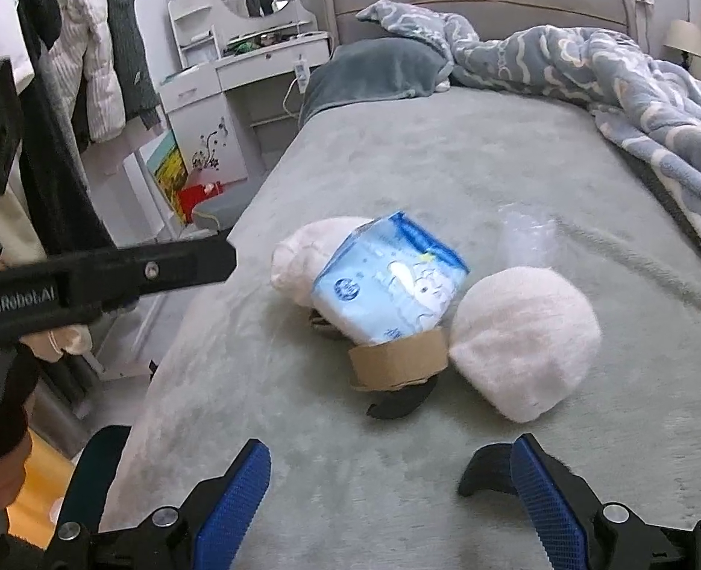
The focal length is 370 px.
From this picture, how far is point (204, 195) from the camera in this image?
5.155 ft

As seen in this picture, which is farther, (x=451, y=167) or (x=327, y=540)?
(x=451, y=167)

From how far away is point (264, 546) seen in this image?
0.125 m

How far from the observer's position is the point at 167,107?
4.627ft

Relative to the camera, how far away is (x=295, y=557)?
120 mm

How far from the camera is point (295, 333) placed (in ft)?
0.752

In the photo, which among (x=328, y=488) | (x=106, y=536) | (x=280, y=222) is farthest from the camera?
(x=280, y=222)

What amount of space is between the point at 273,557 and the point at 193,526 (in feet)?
0.261

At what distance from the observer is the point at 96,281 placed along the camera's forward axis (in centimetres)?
9.1

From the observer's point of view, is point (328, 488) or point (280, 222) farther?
point (280, 222)

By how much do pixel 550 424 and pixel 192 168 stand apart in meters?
1.823

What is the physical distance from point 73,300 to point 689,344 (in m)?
0.298

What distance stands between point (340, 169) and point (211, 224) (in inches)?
39.14

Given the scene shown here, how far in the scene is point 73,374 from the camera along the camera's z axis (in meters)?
0.795

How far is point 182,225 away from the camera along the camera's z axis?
60.28 inches

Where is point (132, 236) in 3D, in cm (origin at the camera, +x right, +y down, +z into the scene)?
(-88.7, -22.7, 131.4)

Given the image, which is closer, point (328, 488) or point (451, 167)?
point (328, 488)

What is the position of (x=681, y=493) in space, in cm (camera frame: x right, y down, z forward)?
(14.8, 8.8, 9.5)

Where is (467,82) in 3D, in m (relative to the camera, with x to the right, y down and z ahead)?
(0.309, -0.587, 0.905)

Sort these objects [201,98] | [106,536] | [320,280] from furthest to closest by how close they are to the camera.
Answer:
[201,98] > [320,280] > [106,536]

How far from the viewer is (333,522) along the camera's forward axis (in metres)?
0.130

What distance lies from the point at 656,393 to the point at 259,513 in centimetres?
21.0

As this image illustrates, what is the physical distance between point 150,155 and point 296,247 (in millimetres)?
1507
